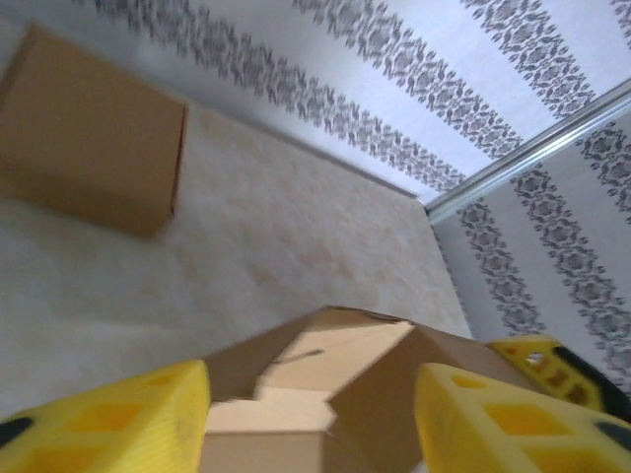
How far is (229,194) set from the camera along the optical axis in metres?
0.485

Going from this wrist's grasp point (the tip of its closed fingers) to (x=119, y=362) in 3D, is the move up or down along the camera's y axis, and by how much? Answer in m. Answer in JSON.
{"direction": "down", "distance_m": 0.064}

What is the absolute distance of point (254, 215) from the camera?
498 mm

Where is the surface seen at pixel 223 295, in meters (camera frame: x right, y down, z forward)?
(-0.090, 0.058, 0.408)

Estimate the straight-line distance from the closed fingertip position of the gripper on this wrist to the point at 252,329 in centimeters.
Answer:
33.0

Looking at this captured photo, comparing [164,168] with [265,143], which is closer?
[164,168]

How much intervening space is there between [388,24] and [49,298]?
1.649 ft

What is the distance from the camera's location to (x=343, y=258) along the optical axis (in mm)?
583

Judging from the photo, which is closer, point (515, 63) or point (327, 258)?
point (327, 258)

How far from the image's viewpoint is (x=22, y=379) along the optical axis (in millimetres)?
264

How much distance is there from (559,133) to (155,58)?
0.741m

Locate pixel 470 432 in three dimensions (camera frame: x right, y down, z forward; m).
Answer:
(0.026, 0.031, 0.063)

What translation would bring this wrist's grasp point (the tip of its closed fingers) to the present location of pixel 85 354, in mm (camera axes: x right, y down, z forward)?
(-173, 54, 203)

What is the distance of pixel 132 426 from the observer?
2.45 inches

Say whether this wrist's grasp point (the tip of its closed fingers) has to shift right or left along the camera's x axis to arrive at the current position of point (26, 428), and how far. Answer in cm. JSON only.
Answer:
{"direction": "left", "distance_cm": 4.6}

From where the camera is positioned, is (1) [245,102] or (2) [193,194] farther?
(1) [245,102]

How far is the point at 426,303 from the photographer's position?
0.689 m

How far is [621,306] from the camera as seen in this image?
650 millimetres

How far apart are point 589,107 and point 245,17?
2.155ft

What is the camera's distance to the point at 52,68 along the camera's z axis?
0.336 metres

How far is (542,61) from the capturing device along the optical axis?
616 mm

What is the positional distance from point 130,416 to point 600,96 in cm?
90.9

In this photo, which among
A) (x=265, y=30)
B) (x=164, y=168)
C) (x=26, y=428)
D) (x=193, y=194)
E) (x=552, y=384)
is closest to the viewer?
(x=26, y=428)

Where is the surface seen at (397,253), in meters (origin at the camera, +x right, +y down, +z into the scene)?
(0.161, 0.025, 0.703)

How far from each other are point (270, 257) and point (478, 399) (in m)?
0.418

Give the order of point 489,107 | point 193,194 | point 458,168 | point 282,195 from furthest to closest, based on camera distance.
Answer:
point 458,168 > point 489,107 > point 282,195 > point 193,194

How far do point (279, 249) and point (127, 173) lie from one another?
0.213 meters
